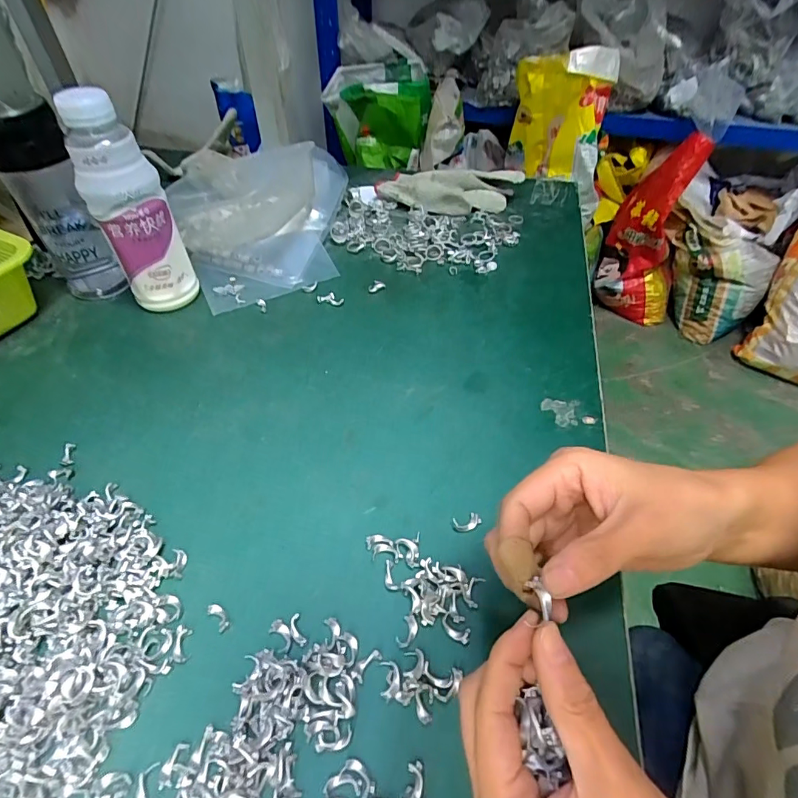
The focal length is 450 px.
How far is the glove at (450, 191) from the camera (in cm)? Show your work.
Edge pixels: (379, 183), (523, 182)
Actual size: about 20.5 cm
Size in the image = sqrt((523 - 379)^2 + (183 - 182)^2) = 144 px
Distance = focal length * actual size / size in the image = 450 * 20.5 / 144 = 64.1 cm
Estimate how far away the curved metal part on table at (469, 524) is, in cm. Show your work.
Edge pixels: (452, 527), (481, 519)
Actual size: about 2.2 cm
Size in the image = sqrt((481 - 452)^2 + (527 - 519)^2) = 30 px
Distance = focal length * actual size / size in the image = 450 * 2.2 / 30 = 33.0 cm
